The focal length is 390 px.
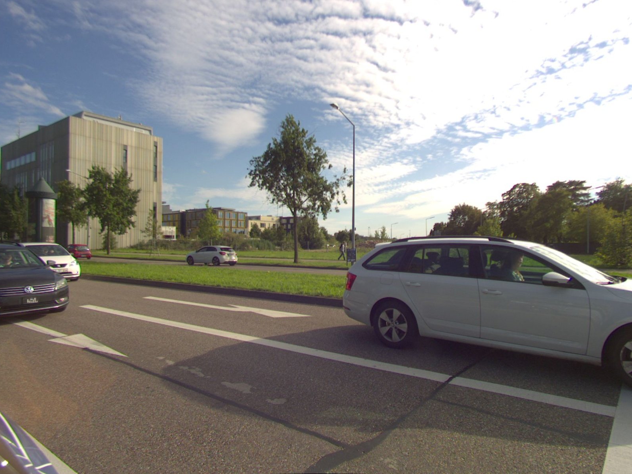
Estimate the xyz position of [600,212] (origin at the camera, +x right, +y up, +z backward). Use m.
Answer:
(49.10, 4.16, -67.01)

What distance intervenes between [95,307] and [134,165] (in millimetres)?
79465

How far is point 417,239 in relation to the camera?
5.35 metres

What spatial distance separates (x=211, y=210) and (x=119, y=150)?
53.3 meters

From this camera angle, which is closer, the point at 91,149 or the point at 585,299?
the point at 585,299

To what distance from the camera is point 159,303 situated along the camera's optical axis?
9791 mm

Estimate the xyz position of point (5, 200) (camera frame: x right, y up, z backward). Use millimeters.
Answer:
(-53956, 6232, -69716)

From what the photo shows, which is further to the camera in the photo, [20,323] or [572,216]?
[572,216]

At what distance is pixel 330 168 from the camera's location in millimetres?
29540

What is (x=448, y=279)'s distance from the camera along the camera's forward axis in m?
4.80

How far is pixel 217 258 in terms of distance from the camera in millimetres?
27949

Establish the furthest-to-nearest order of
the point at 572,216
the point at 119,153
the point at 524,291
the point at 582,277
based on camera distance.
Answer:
the point at 119,153
the point at 572,216
the point at 582,277
the point at 524,291

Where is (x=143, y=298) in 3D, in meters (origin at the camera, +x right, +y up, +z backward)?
(-4.59, -1.61, -10.65)

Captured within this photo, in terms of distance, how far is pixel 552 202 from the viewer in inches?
2933

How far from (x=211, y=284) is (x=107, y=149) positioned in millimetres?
76726

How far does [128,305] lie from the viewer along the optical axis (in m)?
9.53

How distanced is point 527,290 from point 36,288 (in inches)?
360

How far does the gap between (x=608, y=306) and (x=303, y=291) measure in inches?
275

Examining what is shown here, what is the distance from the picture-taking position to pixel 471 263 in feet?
15.2

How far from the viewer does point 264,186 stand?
31.1 meters

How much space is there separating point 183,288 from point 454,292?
9360mm

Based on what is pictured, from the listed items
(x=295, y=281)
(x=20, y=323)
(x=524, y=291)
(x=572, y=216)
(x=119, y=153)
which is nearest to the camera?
(x=524, y=291)

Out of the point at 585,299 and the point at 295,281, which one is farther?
the point at 295,281
